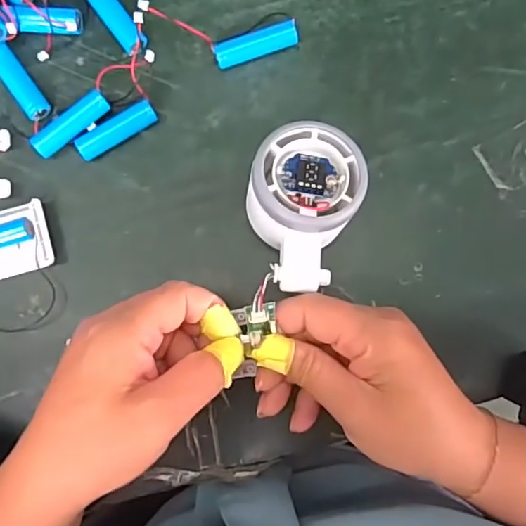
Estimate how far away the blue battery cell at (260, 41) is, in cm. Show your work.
Edge pixels: (215, 58), (297, 29)
Real size ≈ 5.3 cm
Size in the image = sqrt((297 - 215)^2 + (58 - 29)^2) = 87 px
Focal length ≈ 550 px
Distance = focal length * real size / size in the image = 550 * 5.3 / 87 = 33.5 cm
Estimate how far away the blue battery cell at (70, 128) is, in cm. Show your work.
Edge pixels: (35, 151), (104, 97)
Real size ≈ 5.2 cm
Size in the image = sqrt((104 - 35)^2 + (151 - 97)^2) = 88 px
Distance = focal length * real size / size in the image = 550 * 5.2 / 88 = 32.5 cm
